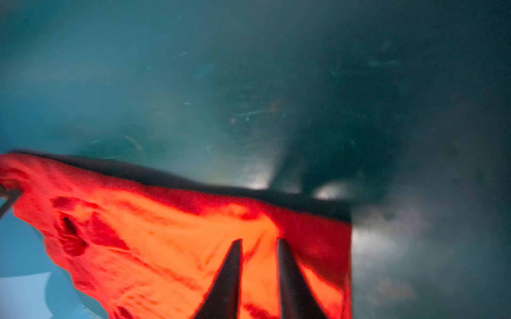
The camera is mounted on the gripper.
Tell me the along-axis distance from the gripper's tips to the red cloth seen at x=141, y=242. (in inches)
2.3
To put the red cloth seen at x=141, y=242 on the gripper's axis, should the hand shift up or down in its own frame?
down
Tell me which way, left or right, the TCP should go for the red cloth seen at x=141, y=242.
left
